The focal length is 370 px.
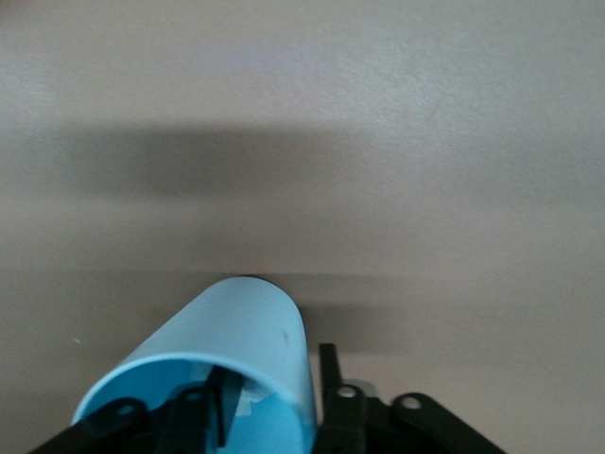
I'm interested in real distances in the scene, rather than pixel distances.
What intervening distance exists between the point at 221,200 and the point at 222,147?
0.024 meters

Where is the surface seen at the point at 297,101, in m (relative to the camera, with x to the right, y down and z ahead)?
(-0.003, -0.055, 0.157)

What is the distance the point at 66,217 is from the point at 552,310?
0.793 feet

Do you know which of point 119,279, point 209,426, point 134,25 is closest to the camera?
point 209,426

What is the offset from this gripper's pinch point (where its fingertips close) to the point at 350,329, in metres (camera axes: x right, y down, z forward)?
(0.034, -0.008, 0.022)

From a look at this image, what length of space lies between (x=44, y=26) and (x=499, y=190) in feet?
0.685

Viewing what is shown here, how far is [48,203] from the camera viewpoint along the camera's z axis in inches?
6.70

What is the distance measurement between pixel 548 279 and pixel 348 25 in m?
0.151

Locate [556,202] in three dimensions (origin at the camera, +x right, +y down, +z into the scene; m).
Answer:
(0.116, -0.012, 0.168)

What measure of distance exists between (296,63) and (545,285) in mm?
158

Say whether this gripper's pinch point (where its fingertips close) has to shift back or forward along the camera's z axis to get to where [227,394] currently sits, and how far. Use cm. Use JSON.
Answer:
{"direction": "back", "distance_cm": 3.0}

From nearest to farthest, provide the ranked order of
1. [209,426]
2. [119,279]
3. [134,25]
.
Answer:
[209,426] → [134,25] → [119,279]

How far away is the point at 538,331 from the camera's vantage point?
0.185 metres

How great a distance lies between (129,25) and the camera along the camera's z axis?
150mm

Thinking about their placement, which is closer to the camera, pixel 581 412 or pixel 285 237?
pixel 285 237

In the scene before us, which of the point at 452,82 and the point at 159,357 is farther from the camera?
the point at 452,82

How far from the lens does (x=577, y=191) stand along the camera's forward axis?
0.166 m

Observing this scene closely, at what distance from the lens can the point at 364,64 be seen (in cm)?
15.3

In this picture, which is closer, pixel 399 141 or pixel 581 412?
pixel 399 141

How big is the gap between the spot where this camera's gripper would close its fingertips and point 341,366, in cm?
4.2

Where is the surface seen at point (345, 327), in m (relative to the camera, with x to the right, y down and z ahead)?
(0.021, 0.050, 0.185)

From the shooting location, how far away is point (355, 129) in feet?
0.525

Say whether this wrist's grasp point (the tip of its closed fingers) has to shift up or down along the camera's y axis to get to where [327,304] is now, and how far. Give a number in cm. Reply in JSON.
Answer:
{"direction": "up", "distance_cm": 2.2}

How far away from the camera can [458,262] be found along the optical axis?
0.176 m

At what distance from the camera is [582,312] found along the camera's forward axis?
18.2 cm

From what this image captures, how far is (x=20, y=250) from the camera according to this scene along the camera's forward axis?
176 millimetres

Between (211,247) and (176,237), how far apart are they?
0.017 metres
